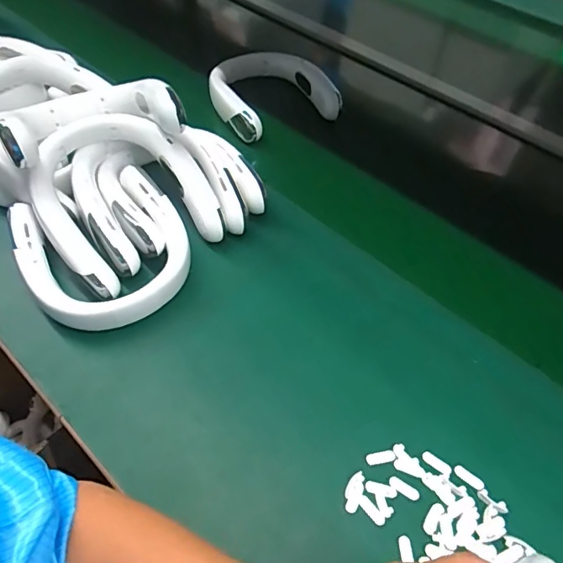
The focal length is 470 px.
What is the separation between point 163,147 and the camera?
1.962 ft

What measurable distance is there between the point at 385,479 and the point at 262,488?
115 mm

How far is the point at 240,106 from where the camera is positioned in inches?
29.12

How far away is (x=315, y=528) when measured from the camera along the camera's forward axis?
41.7cm

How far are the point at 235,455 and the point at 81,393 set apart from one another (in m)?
0.17

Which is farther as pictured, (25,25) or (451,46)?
(451,46)

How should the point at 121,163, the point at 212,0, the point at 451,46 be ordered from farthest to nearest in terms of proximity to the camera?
the point at 212,0 > the point at 451,46 > the point at 121,163

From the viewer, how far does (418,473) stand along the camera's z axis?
1.458 feet

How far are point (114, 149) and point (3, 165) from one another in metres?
0.14

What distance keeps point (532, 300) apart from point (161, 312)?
1.588 ft

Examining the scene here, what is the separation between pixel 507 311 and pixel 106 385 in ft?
1.70

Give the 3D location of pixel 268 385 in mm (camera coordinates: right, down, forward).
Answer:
(-14, 109, 497)

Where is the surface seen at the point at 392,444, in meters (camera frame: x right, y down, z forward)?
(0.109, 0.159, 0.461)

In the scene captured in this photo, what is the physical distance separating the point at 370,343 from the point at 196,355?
194mm

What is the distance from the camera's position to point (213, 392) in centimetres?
49.1

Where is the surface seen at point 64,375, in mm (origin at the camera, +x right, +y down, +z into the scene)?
(-226, 97, 492)

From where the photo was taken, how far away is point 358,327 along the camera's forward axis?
0.54m

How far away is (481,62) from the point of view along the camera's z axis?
65.74 inches

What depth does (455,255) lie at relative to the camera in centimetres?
65.3

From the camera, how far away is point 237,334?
53.0 centimetres

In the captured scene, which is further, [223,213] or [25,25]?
[25,25]

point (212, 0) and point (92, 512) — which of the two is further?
point (212, 0)

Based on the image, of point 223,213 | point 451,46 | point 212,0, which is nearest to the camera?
point 223,213
